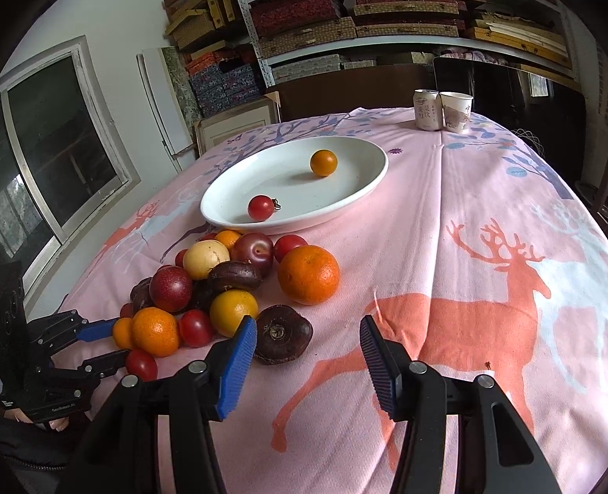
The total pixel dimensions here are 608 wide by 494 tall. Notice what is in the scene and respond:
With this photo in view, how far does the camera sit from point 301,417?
0.113 meters

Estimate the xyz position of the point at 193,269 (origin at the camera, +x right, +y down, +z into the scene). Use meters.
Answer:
(-0.094, 0.018, 0.190)

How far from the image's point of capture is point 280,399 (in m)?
0.126

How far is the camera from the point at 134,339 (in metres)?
0.154

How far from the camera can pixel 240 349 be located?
3.58 inches

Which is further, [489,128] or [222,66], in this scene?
[222,66]

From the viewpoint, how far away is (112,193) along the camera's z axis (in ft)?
3.575

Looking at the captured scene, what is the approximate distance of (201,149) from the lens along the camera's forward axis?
148.2 centimetres

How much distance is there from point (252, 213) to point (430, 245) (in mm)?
187

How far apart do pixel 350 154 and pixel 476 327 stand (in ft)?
0.989

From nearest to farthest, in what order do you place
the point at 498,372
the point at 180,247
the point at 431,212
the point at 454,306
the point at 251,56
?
the point at 498,372
the point at 454,306
the point at 431,212
the point at 180,247
the point at 251,56

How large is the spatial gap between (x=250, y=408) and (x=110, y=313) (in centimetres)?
25.0

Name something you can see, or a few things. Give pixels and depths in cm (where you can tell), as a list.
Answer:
- dark wrinkled fruit (282,338): 14.7 cm
- white plate (358,188)

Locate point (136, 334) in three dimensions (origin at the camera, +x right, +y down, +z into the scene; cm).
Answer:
(-13.7, 6.9, 15.2)

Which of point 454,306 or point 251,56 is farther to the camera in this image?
point 251,56

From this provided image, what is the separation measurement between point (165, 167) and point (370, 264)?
1592 millimetres

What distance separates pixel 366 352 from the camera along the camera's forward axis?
101 mm

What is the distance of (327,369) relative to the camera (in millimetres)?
136
